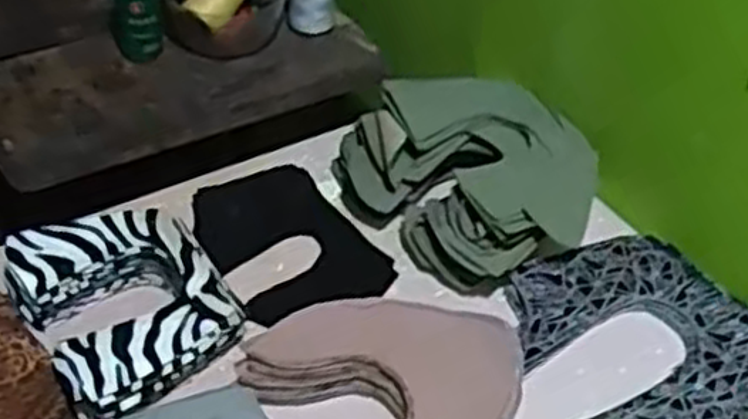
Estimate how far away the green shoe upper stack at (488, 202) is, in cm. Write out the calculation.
Endpoints: (335, 178), (599, 178)
Physical size ~ 21.3 cm
Size in the image = 599 - 335 = 264 px
Focal length ~ 970 px
Distance = focal length * physical size / size in the image = 970 * 21.3 / 264 = 78.3 cm
